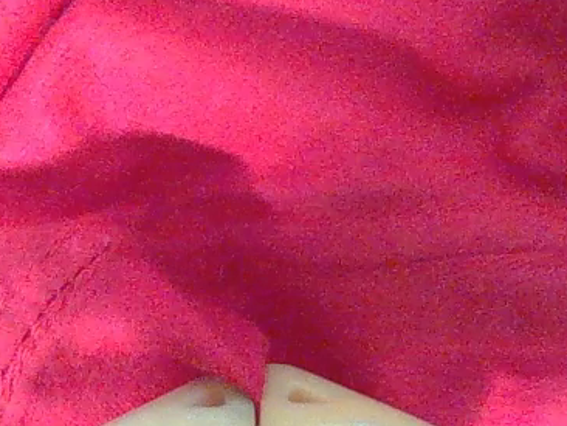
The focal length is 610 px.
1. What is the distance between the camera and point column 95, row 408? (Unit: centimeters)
9.7 cm
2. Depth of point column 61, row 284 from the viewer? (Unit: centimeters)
10.1 cm
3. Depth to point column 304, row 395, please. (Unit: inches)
3.3 in
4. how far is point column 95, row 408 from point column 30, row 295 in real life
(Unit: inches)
0.9 in
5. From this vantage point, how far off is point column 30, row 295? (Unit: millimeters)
101 mm
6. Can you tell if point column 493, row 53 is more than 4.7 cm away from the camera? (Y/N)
Y
